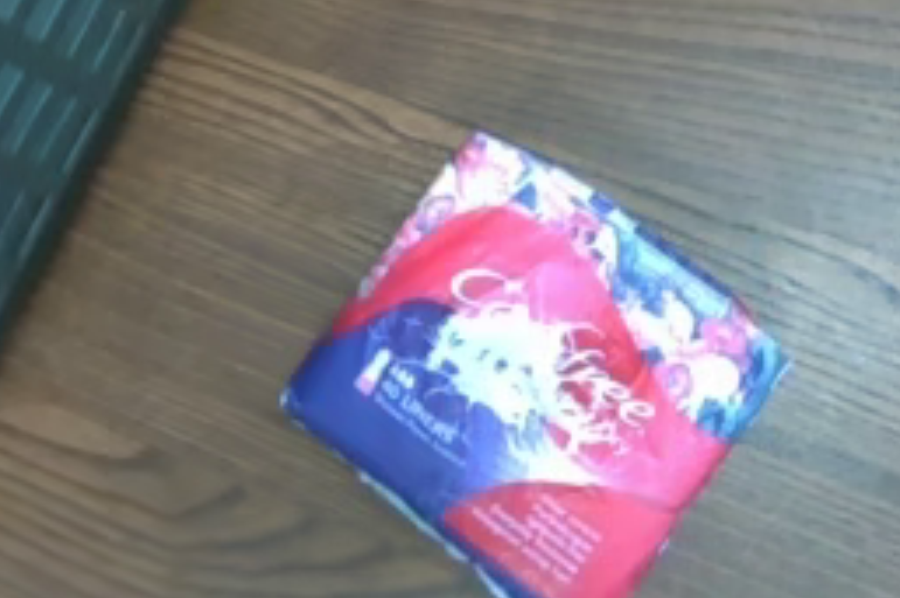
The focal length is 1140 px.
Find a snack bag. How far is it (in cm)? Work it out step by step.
Position in the image: (534, 382)
Edge pixels: (372, 273), (687, 501)
Apparent size = sqrt((687 - 372)^2 + (501 - 273)^2) = 389 px
True size: about 12.8 cm
Depth = focal length * true size / apparent size = 1140 * 12.8 / 389 = 37.5 cm
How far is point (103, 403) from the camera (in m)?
0.454
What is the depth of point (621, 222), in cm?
38.7
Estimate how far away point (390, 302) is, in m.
0.387
